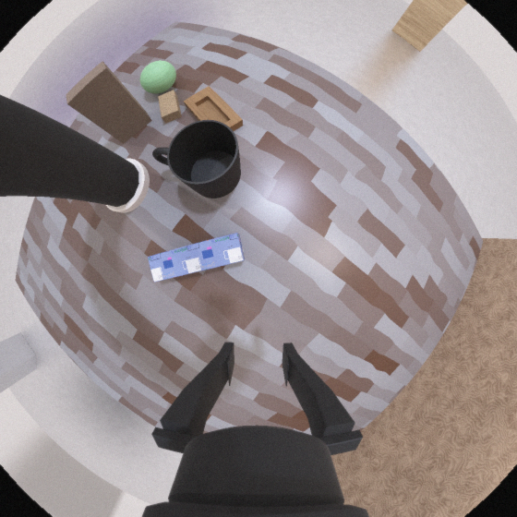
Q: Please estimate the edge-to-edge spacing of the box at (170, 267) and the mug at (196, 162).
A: 6 centimetres
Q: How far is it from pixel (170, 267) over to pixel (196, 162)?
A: 16 centimetres
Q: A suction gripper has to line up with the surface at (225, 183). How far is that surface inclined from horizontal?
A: 89 degrees
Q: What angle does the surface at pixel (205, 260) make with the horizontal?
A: 0 degrees
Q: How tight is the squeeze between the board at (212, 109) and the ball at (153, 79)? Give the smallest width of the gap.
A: 5 centimetres
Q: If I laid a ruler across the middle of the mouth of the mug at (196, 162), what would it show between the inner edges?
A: 8 centimetres
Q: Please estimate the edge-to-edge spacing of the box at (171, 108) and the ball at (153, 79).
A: 1 centimetre
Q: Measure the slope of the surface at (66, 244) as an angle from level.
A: 0 degrees
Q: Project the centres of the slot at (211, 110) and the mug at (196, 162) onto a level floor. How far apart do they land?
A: 11 centimetres
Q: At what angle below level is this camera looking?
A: 85 degrees
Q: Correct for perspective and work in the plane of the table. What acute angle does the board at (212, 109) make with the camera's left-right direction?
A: 54 degrees
